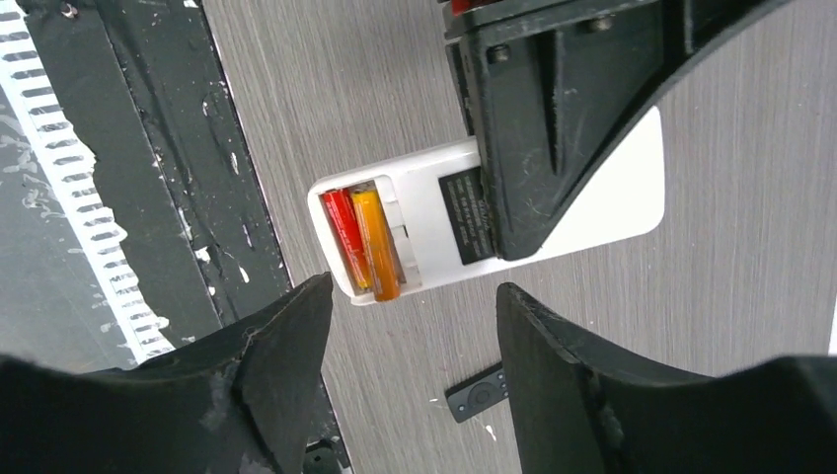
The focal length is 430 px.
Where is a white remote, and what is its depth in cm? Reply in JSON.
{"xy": [612, 193], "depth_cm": 15.9}
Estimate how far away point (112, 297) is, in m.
0.316
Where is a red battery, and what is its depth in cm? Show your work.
Location: (344, 237)
Opposite edges: (333, 189), (367, 291)
Size in the image = sqrt((367 - 333)**2 + (291 - 189)**2) = 108 px
Actual size ~ 4.3 cm
Depth = focal length * actual size / size in the image = 430 * 4.3 / 108 = 17.1 cm
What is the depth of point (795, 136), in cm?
49.8
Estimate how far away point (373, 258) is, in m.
0.163
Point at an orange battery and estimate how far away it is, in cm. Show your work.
Location: (377, 243)
Opposite edges: (365, 191), (390, 300)
Size in the image = sqrt((390 - 365)**2 + (300 - 191)**2) = 112 px
Actual size ~ 4.3 cm
Depth = focal length * actual size / size in the image = 430 * 4.3 / 112 = 16.5 cm
